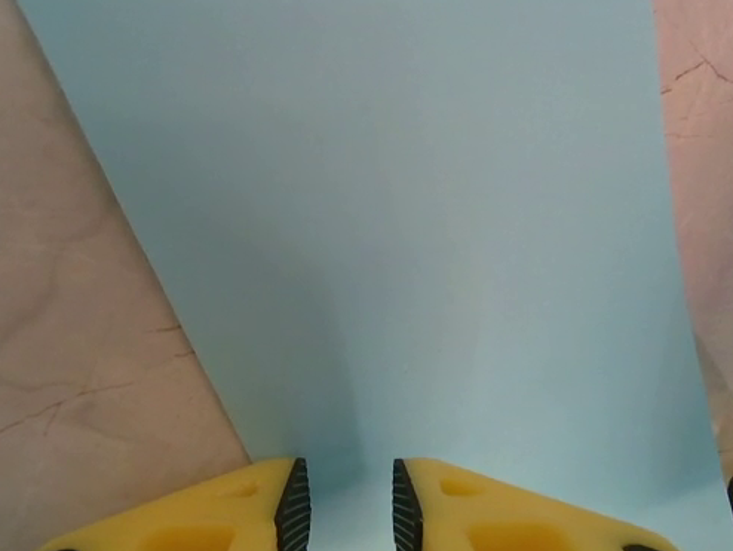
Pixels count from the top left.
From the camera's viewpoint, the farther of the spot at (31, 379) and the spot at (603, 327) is the spot at (603, 327).
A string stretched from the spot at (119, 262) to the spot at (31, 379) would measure 0.018 m.
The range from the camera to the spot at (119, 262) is 0.073 m.
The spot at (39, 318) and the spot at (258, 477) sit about 0.035 m from each other.
